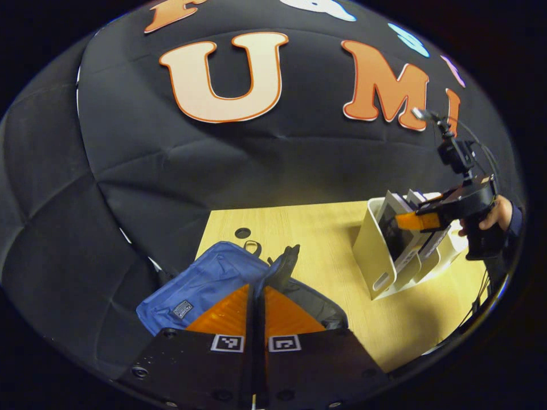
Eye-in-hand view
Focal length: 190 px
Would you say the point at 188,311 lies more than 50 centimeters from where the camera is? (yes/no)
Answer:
No
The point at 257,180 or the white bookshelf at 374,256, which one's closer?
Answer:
white bookshelf at 374,256
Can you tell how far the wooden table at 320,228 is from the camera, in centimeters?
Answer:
60.9
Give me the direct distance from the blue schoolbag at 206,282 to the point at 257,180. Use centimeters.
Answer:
39.8
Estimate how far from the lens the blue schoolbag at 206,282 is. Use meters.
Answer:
0.341
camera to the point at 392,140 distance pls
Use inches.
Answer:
18.7
